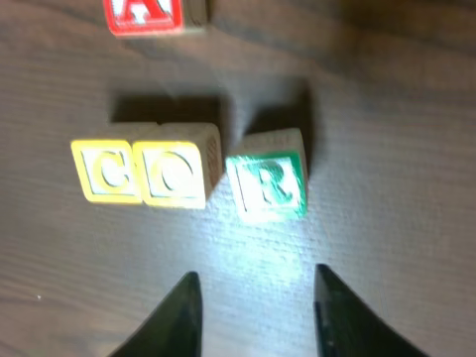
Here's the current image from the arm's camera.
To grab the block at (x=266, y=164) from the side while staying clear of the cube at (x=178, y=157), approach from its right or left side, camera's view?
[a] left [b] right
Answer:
[b] right
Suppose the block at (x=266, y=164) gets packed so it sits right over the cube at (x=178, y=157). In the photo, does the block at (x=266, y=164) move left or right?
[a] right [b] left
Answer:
[b] left
